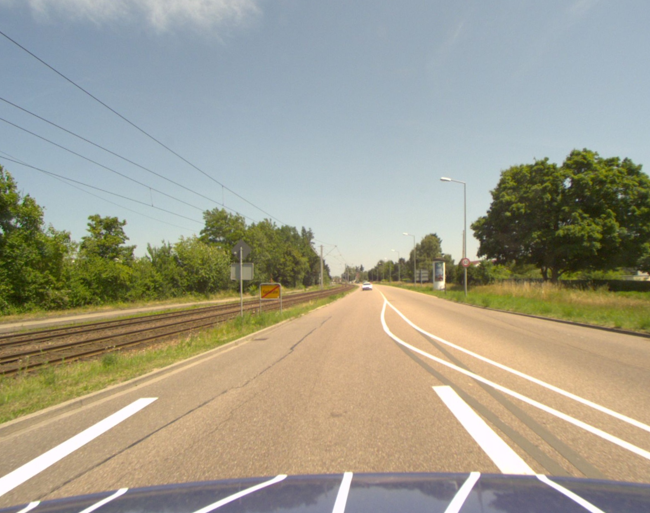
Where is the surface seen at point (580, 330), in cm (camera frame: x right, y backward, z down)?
(862, -1193, 248)

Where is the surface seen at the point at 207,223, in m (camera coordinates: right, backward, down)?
(-15.86, -53.11, -4.30)

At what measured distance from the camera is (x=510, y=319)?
14805mm

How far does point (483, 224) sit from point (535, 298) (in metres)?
21.1

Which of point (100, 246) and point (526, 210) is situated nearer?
point (100, 246)

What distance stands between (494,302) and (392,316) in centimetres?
758

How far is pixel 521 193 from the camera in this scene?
39703mm

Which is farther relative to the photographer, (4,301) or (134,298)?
(134,298)

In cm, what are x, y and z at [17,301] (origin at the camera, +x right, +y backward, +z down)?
(-1691, -2190, 257)

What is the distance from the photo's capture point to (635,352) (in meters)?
8.20

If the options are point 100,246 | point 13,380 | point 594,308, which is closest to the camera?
point 13,380

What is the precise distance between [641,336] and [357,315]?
35.8 ft

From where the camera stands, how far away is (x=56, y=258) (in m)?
24.1

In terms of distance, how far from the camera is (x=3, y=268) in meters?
20.8

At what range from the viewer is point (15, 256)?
2081 centimetres

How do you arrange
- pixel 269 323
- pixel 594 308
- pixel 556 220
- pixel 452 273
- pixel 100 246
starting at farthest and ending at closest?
1. pixel 452 273
2. pixel 556 220
3. pixel 100 246
4. pixel 594 308
5. pixel 269 323

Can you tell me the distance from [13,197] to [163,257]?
14.3 m

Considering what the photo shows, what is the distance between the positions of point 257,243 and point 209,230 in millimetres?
6615

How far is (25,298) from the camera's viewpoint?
72.2 feet

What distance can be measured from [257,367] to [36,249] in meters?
21.7

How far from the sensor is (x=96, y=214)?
30.5 m

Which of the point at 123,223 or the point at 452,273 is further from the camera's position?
the point at 452,273

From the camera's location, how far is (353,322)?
50.6 ft
